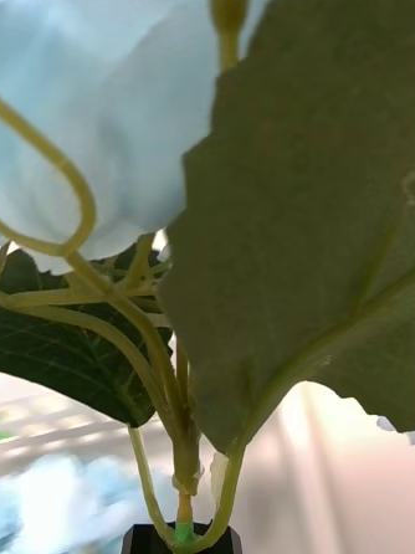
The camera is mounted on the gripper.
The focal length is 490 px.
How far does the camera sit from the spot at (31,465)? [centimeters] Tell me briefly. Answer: Roughly 31.1cm from the viewpoint.
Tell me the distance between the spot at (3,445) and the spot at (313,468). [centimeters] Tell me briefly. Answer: The distance is about 20.9cm.
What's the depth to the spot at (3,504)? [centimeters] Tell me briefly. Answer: I'd say 29.1cm.
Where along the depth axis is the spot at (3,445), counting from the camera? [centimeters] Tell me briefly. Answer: Depth: 32.4cm.
